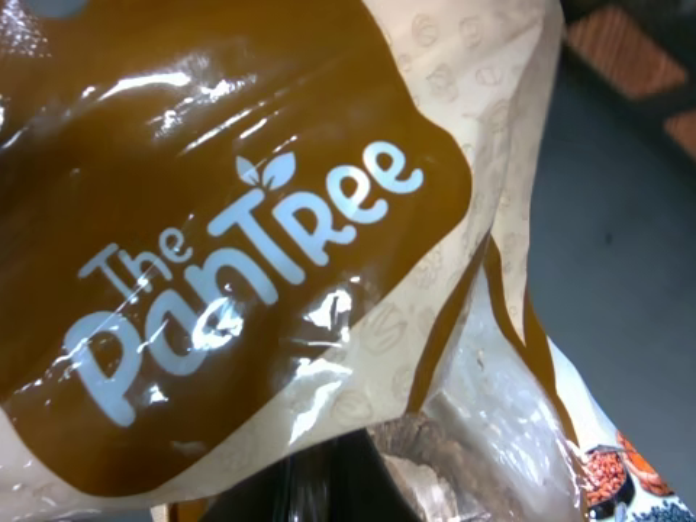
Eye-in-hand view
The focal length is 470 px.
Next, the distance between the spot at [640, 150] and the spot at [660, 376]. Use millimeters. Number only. 74
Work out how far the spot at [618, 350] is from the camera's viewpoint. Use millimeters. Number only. 151
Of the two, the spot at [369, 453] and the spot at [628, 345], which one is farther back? spot at [628, 345]
